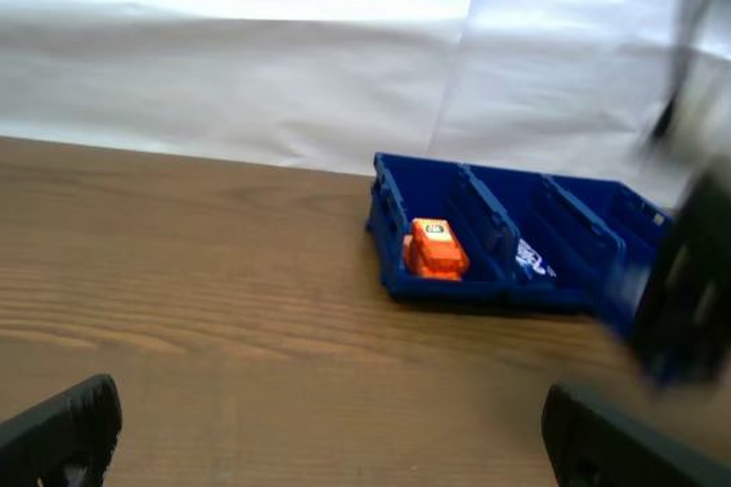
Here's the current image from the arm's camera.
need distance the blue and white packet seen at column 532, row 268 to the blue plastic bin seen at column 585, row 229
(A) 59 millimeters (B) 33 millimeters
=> A
